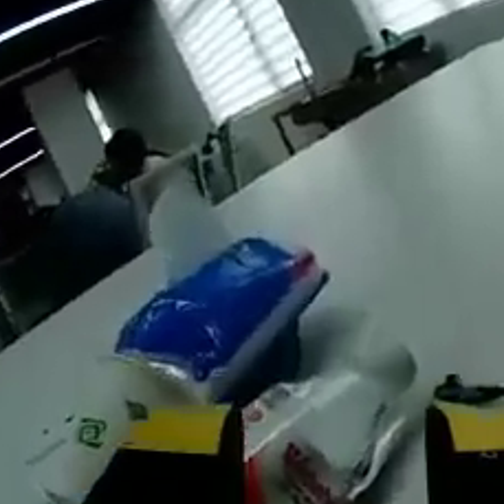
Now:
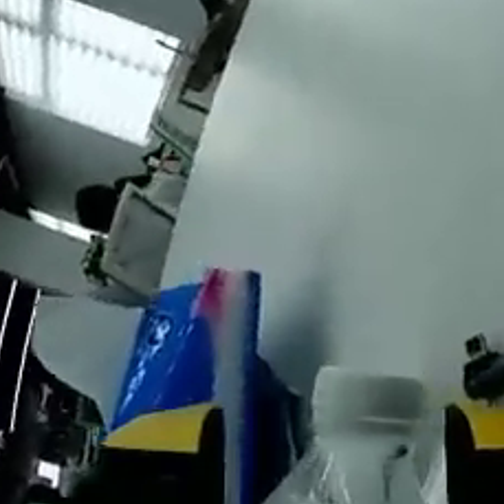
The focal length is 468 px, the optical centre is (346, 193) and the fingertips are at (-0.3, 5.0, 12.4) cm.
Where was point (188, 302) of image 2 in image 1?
[277, 256]
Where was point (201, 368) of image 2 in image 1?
[268, 296]
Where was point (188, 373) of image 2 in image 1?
[257, 291]
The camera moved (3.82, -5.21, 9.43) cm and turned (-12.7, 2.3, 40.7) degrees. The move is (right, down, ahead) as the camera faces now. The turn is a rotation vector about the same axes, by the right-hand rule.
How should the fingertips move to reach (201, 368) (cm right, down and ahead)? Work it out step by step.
In image 1: (268, 296)
Lens distortion: too large to triangulate
Estimated depth ≈ 18.7 cm
Right of the camera ≈ -6.3 cm
Down from the camera ≈ 7.6 cm
From the fingertips = (right, down, depth) - fingertips = (-6.3, 7.6, 18.7) - (-0.3, 5.0, 12.4) = (-6.0, 2.6, 6.3) cm
Between the fingers? no
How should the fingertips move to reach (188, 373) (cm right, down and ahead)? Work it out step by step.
In image 1: (257, 291)
Lens distortion: too large to triangulate
Estimated depth ≈ 18.5 cm
Right of the camera ≈ -6.9 cm
Down from the camera ≈ 7.8 cm
From the fingertips = (right, down, depth) - fingertips = (-6.9, 7.8, 18.5) - (-0.3, 5.0, 12.4) = (-6.6, 2.8, 6.1) cm
Between the fingers? no
